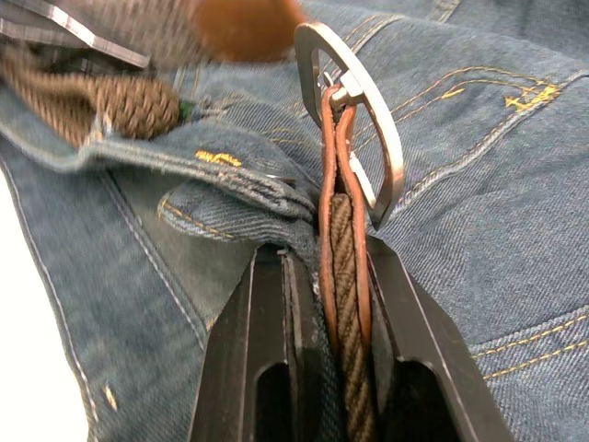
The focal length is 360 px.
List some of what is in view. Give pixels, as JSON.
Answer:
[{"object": "buckle", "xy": [355, 121]}]

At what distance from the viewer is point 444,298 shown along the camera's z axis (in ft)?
0.348

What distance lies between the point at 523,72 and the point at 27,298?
226 mm

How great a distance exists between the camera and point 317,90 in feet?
0.322

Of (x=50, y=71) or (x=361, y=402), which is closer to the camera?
(x=361, y=402)

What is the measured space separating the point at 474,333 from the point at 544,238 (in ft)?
0.133

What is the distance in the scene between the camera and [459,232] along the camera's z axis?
0.388ft

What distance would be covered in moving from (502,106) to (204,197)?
5.15 inches

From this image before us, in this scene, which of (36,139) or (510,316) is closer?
(510,316)

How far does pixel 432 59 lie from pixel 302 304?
15.7 centimetres

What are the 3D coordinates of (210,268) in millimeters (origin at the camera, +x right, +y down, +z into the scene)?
(-28, 17, 120)

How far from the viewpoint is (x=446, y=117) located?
5.93 inches

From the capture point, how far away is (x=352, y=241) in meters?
0.070

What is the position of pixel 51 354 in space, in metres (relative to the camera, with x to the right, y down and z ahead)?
(-0.087, 0.048, 0.127)

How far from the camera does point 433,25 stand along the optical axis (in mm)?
186

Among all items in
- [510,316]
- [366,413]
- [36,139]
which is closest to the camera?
[366,413]

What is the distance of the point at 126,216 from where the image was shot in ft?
0.475

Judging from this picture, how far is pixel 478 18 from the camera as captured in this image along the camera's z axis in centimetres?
19.6
